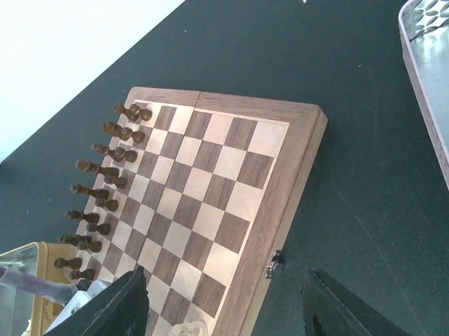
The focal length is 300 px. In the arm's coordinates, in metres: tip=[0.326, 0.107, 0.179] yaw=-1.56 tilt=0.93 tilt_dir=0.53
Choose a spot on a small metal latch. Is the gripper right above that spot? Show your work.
Small metal latch: at (276, 265)
Spot straight below the gripper: (346, 281)
Gap right in the picture ≈ -0.053 m
Gap up in the picture ≈ 0.015 m
Picture right, in the arm's axes = (cos(yaw), sin(yaw)) = (cos(-1.56), sin(-1.56)) = (0.011, -1.000)
Picture up, in the arm's axes = (-sin(yaw), cos(yaw)) = (1.000, 0.011)
Move = gap right × picture right + gap up × picture up = -0.053 × (0.011, -1.000) + 0.015 × (1.000, 0.011) = (0.014, 0.053) m
New position = tip + move = (0.326, 0.107) + (0.014, 0.053) = (0.340, 0.160) m
Distance to move = √(0.014² + 0.053²) = 0.055 m
Lined up (within 0.02 m)? 0.055 ≥ 0.02, so no
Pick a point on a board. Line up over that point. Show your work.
Board: at (209, 200)
Spot straight below the gripper: (346, 281)
Gap right in the picture ≈ -0.114 m
Gap up in the picture ≈ 0.077 m
Picture right, in the arm's axes = (cos(yaw), sin(yaw)) = (cos(-1.56), sin(-1.56)) = (0.011, -1.000)
Picture up, in the arm's axes = (-sin(yaw), cos(yaw)) = (1.000, 0.011)
Move = gap right × picture right + gap up × picture up = -0.114 × (0.011, -1.000) + 0.077 × (1.000, 0.011) = (0.076, 0.115) m
New position = tip + move = (0.326, 0.107) + (0.076, 0.115) = (0.402, 0.222) m
Distance to move = √(0.076² + 0.115²) = 0.138 m
Lined up before the move (within 0.02 m)? 0.138 ≥ 0.02, so no
